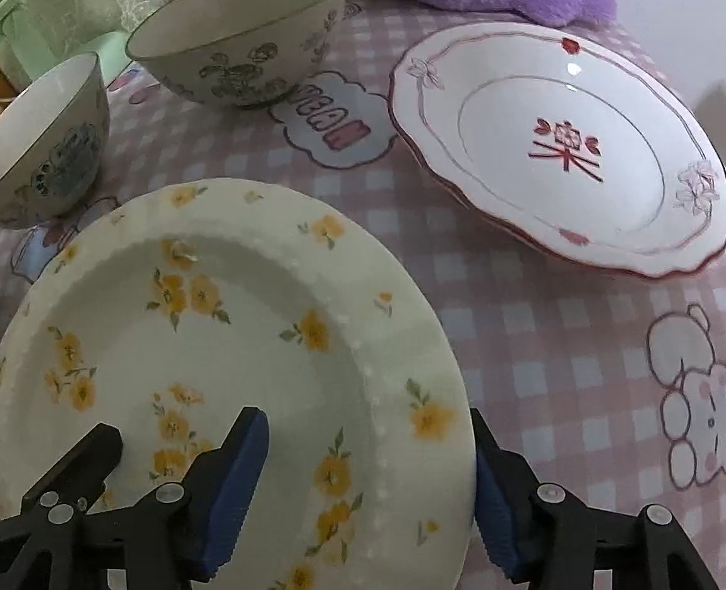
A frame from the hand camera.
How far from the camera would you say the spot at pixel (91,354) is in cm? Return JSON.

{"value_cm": 13.7}

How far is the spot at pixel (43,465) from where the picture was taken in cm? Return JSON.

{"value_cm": 11.5}

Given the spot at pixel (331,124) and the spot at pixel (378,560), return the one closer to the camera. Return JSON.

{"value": "spot at pixel (378,560)"}

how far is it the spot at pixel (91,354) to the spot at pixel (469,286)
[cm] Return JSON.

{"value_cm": 16.1}

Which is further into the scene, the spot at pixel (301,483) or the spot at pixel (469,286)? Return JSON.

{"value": "spot at pixel (469,286)"}

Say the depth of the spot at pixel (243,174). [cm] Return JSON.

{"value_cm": 18.4}

